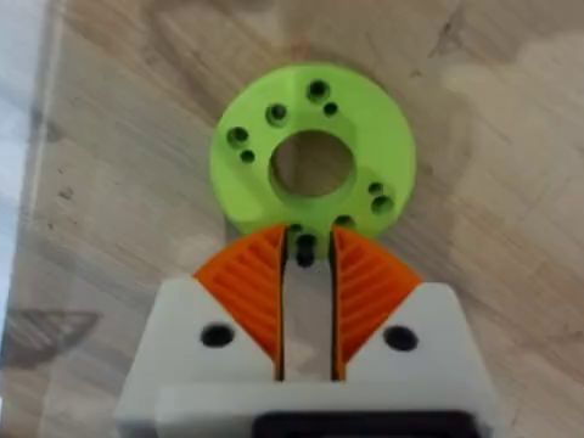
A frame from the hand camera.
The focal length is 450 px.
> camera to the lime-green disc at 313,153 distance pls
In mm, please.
207 millimeters.
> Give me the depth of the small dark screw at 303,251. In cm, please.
20.9 centimeters.
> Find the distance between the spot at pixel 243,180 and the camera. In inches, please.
8.0 inches.
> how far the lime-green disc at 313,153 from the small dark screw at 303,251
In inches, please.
1.8 inches.
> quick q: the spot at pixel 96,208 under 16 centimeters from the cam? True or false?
False.
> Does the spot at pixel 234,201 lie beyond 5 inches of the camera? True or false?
True.
